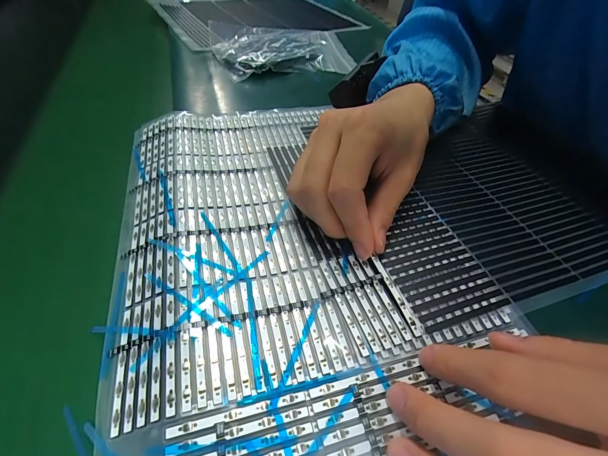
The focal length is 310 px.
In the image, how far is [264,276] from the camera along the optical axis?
18.7 cm

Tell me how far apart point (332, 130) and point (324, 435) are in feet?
0.533

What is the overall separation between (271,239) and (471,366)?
0.429ft

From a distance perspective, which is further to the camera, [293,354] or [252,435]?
[293,354]

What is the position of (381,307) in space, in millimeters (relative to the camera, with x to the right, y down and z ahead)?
(44, 46, 176)

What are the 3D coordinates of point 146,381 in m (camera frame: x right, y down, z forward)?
(-0.074, 0.072, 0.143)

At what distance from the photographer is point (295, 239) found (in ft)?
0.680

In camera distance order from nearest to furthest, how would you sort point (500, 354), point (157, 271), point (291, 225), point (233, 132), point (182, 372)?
point (500, 354) → point (182, 372) → point (157, 271) → point (291, 225) → point (233, 132)

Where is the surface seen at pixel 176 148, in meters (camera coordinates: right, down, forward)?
(-0.106, -0.066, 0.254)

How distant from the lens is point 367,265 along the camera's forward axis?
19.5 cm

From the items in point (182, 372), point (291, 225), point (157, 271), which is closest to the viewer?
point (182, 372)

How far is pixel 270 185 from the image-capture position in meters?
0.241

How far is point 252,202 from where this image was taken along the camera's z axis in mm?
229

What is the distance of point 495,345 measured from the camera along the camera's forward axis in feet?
0.489

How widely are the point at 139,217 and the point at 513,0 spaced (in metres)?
0.373

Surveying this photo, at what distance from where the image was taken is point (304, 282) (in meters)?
0.186

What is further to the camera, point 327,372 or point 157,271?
point 157,271

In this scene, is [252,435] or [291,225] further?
[291,225]

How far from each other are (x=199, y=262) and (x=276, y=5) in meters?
0.665

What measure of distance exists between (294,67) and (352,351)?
0.355 m

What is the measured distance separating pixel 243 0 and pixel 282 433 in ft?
2.392

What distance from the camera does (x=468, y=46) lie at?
1.006ft

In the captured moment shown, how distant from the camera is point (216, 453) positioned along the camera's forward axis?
0.126 metres
